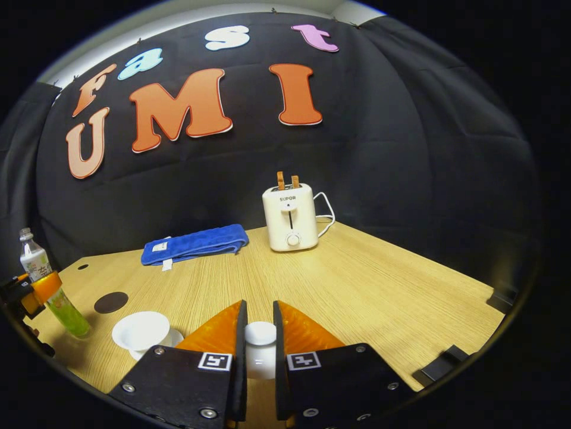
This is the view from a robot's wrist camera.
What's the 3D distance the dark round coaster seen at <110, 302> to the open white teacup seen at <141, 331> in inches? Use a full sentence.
distance from the dark round coaster seen at <110, 302> to the open white teacup seen at <141, 331> is roughly 9.2 inches
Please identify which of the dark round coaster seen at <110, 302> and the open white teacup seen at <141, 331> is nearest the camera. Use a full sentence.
Of the dark round coaster seen at <110, 302> and the open white teacup seen at <141, 331>, the one in front from the camera's view is the open white teacup.
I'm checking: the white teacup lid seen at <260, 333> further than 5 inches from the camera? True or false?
false
